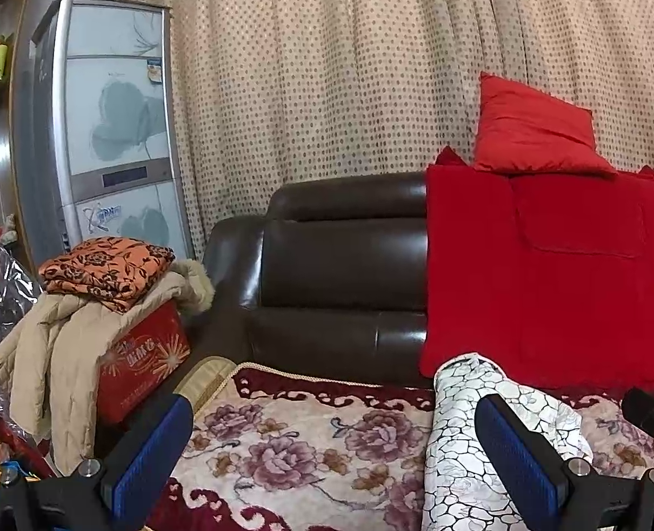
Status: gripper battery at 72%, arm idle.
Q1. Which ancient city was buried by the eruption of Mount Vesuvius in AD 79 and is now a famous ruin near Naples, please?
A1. Pompeii

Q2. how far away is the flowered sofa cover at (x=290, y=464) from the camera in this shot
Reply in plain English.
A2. Roughly 19.5 inches from the viewpoint.

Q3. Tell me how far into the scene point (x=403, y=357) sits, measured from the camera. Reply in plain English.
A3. Somewhere near 28.1 inches.

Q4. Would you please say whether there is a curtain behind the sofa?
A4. Yes, there is

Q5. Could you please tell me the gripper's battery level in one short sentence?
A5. The gripper battery is at 72%.

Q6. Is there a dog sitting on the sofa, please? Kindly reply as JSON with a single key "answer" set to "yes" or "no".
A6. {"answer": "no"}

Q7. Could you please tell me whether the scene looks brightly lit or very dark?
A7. Brightly lit

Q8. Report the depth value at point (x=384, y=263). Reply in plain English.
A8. It's 32.2 inches away.

